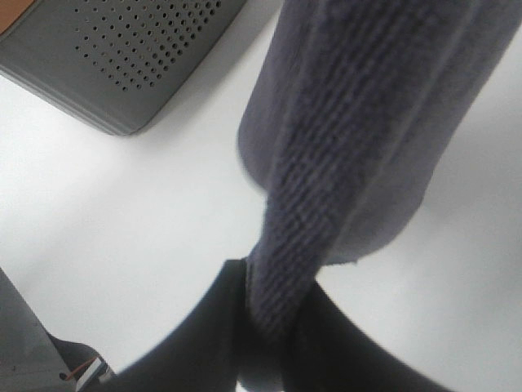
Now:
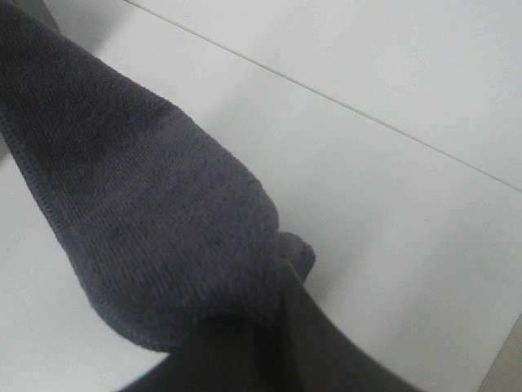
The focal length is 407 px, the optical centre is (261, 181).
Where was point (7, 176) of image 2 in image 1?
[245, 75]
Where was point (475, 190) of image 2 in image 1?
out of view
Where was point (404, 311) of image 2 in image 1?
out of view
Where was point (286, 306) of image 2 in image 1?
on the gripper
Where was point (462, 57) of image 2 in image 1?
out of view
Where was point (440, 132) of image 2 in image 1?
out of view
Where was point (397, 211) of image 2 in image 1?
out of view
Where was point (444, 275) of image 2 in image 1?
out of view
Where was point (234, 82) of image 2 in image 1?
out of view
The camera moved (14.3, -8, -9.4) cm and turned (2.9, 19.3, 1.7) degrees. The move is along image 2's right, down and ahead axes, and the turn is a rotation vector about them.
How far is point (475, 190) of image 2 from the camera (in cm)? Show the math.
Same point in image 1: out of view, so can't triangulate
Depth ≈ 47.8 cm
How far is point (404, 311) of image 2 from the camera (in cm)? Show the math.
Same point in image 1: out of view, so can't triangulate
Depth ≈ 42.8 cm
